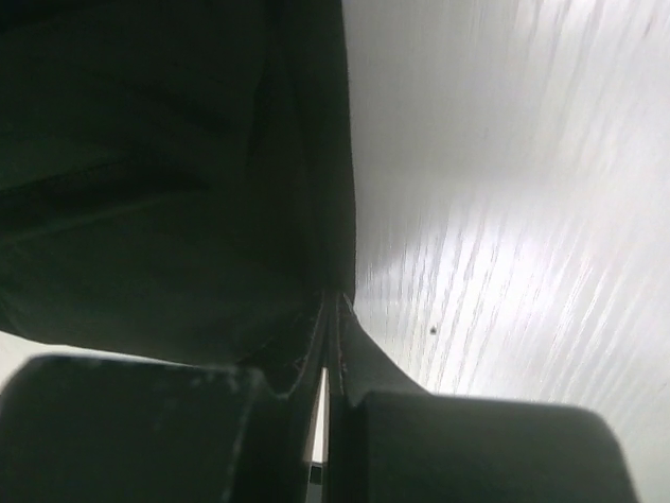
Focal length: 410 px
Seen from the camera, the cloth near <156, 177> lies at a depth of 0.155 m.
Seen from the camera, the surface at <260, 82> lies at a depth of 0.127 m.
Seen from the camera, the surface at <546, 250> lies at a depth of 0.127 m.
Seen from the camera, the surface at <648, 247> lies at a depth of 0.121 m.
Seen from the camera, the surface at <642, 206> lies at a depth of 0.114 m.
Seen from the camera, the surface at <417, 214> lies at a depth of 0.131 m.
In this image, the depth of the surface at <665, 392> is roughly 0.161 m.
